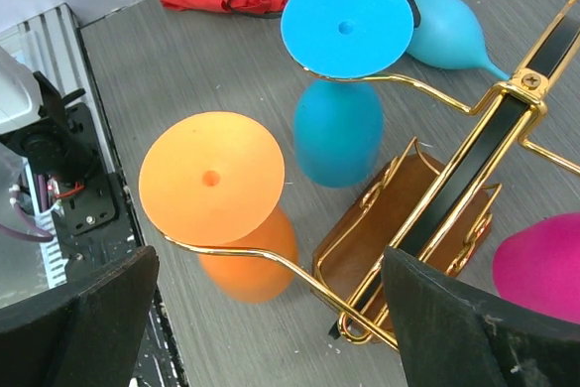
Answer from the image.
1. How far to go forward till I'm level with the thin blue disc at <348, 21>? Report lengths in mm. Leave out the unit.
147
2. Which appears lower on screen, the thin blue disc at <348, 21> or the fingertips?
the fingertips
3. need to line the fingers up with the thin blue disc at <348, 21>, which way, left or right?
right
